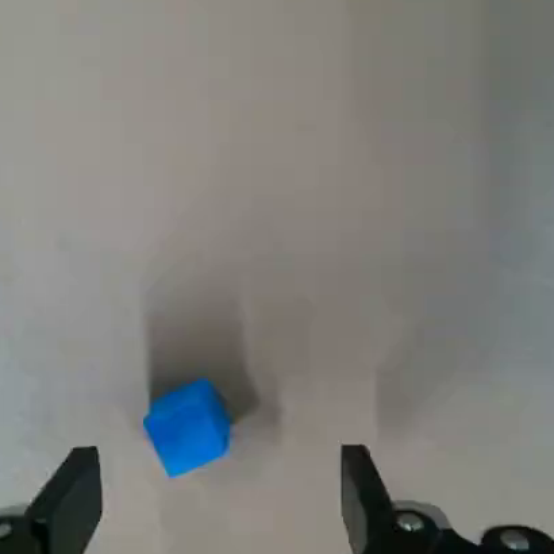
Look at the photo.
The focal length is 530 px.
Width-wise, the small blue magnetic cube at (187, 427) comes in at 25 millimeters.
The distance from the camera to the brown table at (466, 153) is 161 millimeters.
The straight-line distance between the brown table at (466, 153) and the small blue magnetic cube at (187, 427) is 120 millimeters.
